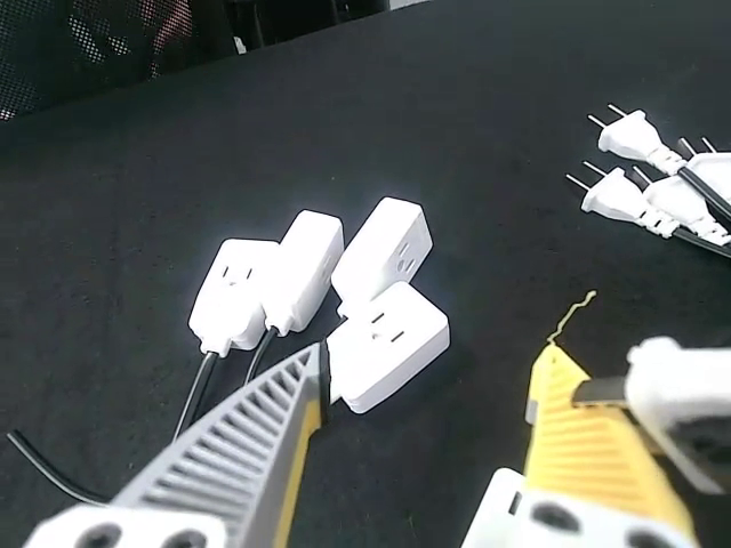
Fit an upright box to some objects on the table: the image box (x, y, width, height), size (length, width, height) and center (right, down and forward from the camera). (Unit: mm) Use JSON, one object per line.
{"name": "white two-prong plug", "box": [331, 198, 101, 119], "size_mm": [63, 25, 35], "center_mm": [7, 0, 245]}
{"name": "white two-prong plug", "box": [188, 239, 90, 118], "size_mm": [61, 32, 24], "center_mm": [-60, 15, 248]}

